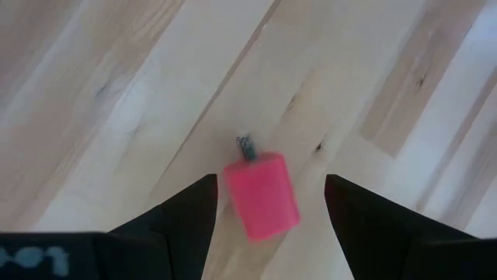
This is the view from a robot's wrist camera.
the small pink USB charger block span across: 0.034 meters
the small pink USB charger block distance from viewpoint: 0.133 meters
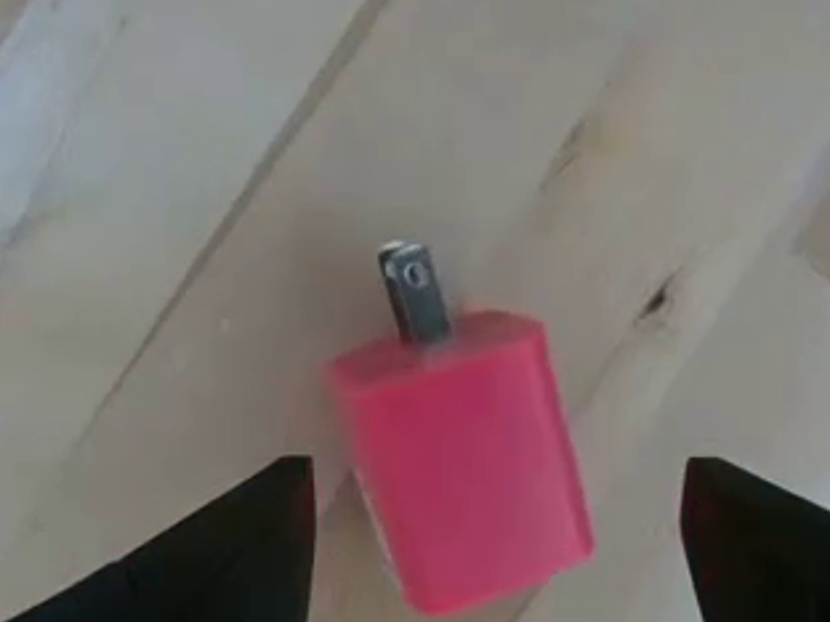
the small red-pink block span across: 0.033 meters
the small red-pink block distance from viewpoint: 0.130 meters
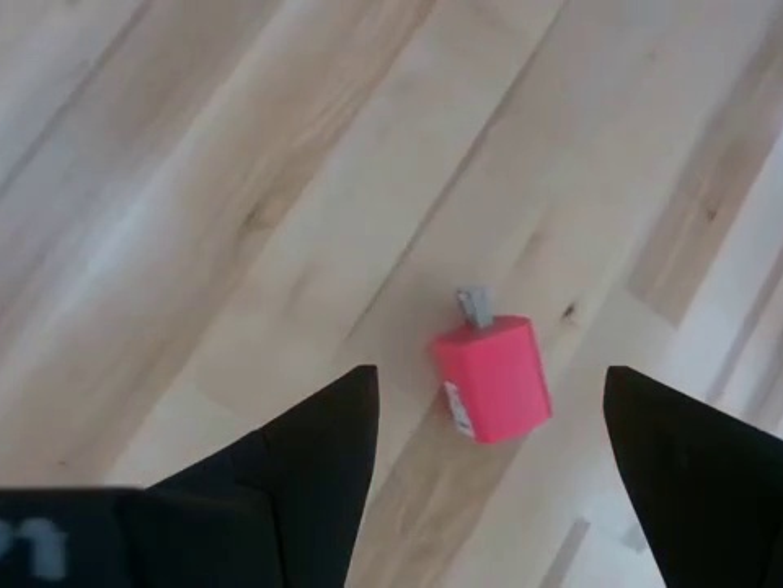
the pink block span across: 0.042 meters
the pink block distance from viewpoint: 0.189 meters
